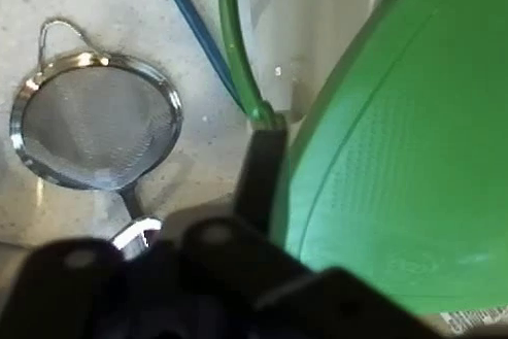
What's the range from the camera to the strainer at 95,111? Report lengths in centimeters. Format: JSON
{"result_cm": 45}
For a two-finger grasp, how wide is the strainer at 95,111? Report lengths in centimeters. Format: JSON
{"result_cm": 9}
